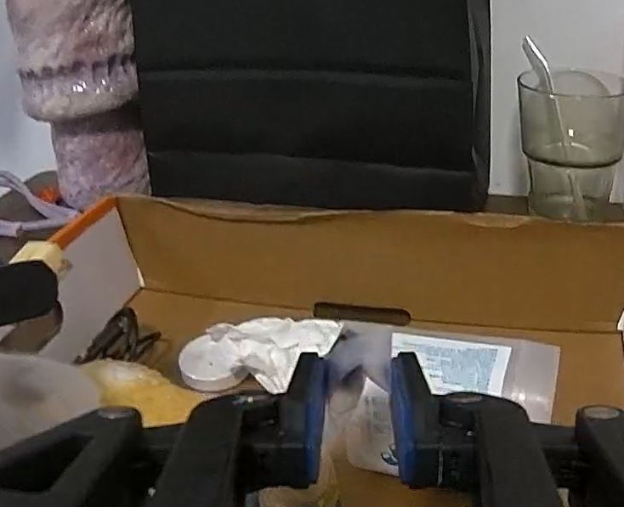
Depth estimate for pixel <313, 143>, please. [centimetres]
43.9 cm

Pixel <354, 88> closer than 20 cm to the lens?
No

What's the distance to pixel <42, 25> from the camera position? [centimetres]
45.7 cm

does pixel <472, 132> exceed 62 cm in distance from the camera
No

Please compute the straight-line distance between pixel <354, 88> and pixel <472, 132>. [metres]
0.082 m

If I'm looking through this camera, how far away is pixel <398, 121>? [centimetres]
40.4 cm

